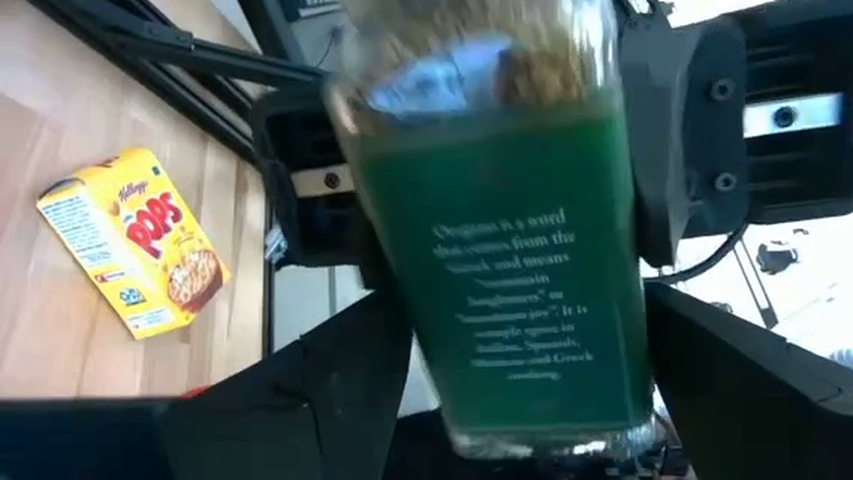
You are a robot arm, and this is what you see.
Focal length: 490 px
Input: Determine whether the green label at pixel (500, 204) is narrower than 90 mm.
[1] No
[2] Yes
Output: [2] Yes
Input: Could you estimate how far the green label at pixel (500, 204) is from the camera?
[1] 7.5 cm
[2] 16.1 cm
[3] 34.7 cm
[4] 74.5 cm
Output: [1] 7.5 cm
